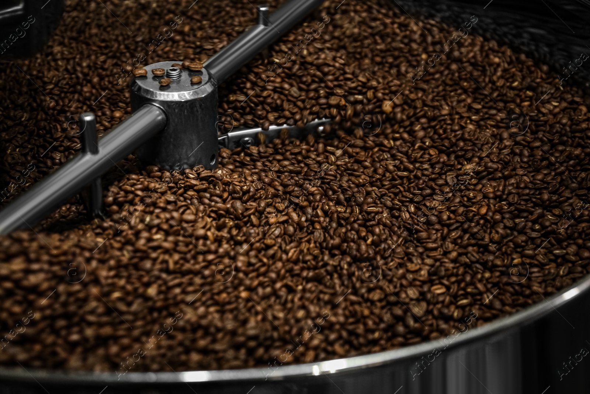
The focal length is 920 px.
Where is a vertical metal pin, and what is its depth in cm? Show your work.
Location: (91, 150)
Opposite edges: (87, 112), (96, 216)
Apparent size = sqrt((96 - 87)**2 + (216 - 112)**2) = 104 px
Physical size ~ 8.7 cm
Distance from the camera = focal length * physical size / apparent size = 920 * 8.7 / 104 = 77.0 cm
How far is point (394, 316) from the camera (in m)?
0.748
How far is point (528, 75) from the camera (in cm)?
101.2
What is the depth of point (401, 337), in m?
0.736
